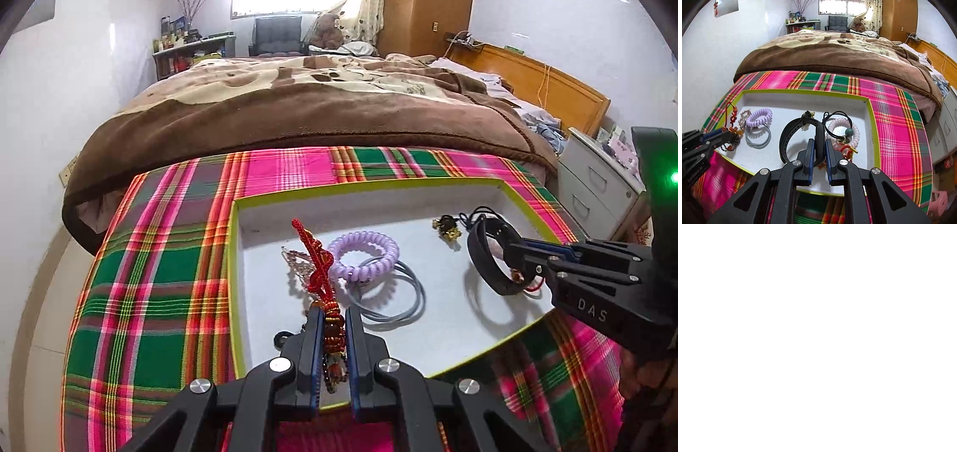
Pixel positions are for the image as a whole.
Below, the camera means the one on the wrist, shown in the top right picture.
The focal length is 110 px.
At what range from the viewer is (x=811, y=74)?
11.06 inches

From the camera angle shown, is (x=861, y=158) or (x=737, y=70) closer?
(x=861, y=158)

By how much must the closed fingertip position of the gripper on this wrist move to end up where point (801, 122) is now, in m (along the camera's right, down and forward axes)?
(-0.023, -0.027, 0.006)

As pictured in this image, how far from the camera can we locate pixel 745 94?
0.687 ft

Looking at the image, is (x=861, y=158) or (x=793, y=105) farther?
(x=793, y=105)

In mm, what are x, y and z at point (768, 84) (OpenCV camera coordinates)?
(-141, -85, 263)

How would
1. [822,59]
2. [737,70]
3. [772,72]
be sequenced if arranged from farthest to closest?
[737,70]
[822,59]
[772,72]

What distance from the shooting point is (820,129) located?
123 millimetres

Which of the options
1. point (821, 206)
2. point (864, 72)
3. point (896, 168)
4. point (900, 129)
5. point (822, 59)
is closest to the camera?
point (821, 206)

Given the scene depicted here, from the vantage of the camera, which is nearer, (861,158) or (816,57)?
(861,158)

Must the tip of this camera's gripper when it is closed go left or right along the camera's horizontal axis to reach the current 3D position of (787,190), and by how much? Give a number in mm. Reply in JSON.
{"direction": "left", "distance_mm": 19}

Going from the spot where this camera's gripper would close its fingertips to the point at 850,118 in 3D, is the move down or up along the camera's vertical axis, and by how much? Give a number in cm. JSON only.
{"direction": "up", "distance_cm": 3.2}

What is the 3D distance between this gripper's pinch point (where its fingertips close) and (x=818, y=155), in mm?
23

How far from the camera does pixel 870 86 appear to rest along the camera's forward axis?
244mm

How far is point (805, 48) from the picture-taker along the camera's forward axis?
58.3cm

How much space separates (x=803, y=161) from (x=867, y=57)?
2.300 ft

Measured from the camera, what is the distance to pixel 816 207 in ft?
0.319

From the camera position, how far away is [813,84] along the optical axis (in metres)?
0.250

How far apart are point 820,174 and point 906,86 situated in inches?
25.37

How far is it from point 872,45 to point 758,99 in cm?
101.0

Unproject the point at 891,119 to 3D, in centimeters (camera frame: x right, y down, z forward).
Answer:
(14.7, 0.8, 17.8)

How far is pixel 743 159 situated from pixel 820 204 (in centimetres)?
13.9

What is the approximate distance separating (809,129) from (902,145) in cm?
17.3

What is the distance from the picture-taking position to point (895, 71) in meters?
0.463

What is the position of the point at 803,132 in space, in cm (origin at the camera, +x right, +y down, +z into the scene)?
(-2.3, 2.7, 16.6)

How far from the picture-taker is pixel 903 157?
12.7 centimetres

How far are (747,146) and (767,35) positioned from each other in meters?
2.115
